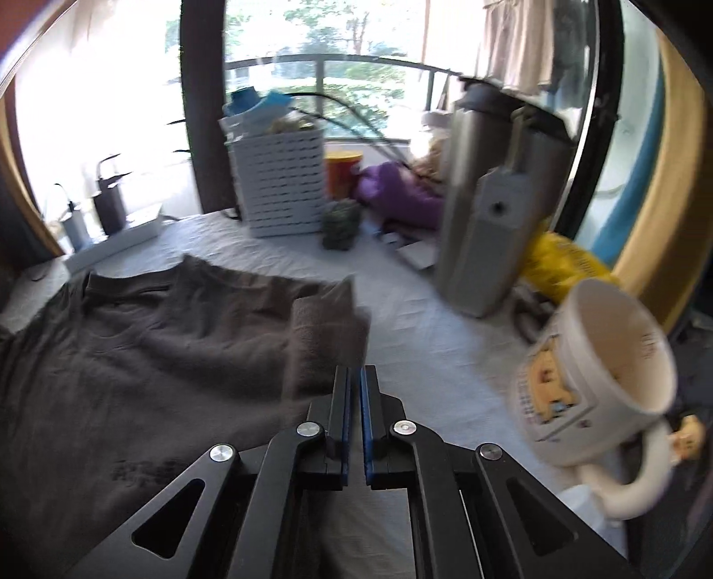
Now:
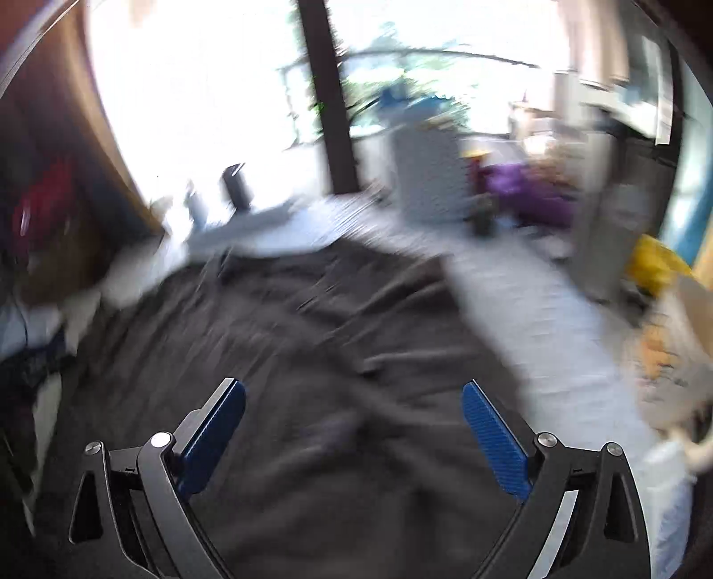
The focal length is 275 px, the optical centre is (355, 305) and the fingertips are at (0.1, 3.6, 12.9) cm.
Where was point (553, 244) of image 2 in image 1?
[415, 251]
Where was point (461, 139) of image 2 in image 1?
[330, 143]
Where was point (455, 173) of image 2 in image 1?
[308, 179]
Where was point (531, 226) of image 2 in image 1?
[393, 232]
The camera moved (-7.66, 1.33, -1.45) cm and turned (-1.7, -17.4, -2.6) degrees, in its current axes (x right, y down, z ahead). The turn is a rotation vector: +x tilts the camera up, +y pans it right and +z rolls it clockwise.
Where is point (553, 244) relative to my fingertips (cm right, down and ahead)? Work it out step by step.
Same point in image 1: (415, 251)
Lens distortion: too large to triangulate
Depth by eye ~ 23.6 cm
Right of the camera ~ 21.6 cm
Down from the camera ~ -6.6 cm
Offset = (right, down, depth) - fingertips = (21.6, -6.6, 23.6) - (0.1, 3.6, 12.9) = (21.5, -10.2, 10.7) cm
Between the fingers? no
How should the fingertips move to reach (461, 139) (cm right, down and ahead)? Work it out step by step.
Same point in image 1: (330, 143)
Lens distortion: too large to triangulate
Depth by eye ~ 23.3 cm
Right of the camera ~ 11.1 cm
Down from the camera ~ -17.4 cm
Offset = (right, down, depth) - fingertips = (11.1, -17.4, 23.3) - (0.1, 3.6, 12.9) = (11.0, -21.0, 10.4) cm
Between the fingers? no
